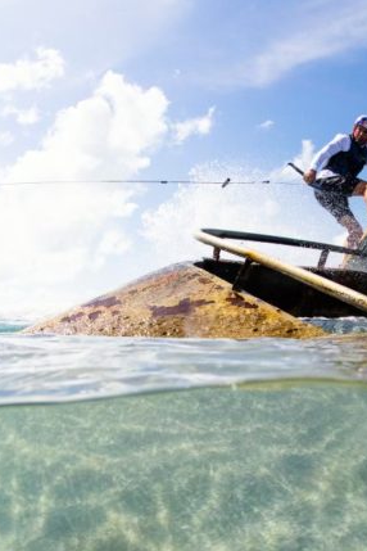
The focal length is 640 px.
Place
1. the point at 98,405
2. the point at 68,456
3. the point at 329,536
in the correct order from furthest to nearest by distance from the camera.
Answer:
the point at 98,405 → the point at 68,456 → the point at 329,536

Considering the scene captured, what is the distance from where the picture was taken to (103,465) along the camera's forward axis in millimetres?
5336

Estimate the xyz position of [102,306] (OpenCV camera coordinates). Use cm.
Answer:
(-126, 55, 1054)

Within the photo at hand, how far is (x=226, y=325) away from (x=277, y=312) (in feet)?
2.50

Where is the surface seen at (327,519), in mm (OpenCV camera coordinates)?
(1104, 1883, 4641)

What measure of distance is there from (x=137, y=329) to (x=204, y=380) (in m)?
2.69

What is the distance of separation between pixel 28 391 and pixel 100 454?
1.71m

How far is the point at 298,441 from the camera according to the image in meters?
5.74

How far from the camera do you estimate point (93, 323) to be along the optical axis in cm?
1022

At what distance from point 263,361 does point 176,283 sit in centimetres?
334

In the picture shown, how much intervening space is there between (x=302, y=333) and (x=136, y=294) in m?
2.98

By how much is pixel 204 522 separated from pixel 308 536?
80 centimetres

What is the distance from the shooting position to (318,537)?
448cm

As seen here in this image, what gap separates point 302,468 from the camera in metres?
5.24

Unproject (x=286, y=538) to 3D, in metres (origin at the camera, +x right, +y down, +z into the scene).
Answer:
(0.75, 1.96, 4.48)

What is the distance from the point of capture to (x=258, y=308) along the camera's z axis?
9286 mm

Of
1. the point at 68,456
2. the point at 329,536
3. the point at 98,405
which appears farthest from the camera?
the point at 98,405

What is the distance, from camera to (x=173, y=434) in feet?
19.0

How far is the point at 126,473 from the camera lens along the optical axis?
521 centimetres

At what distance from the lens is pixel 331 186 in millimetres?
15695

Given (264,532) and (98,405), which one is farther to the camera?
(98,405)

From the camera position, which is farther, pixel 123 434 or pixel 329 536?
pixel 123 434
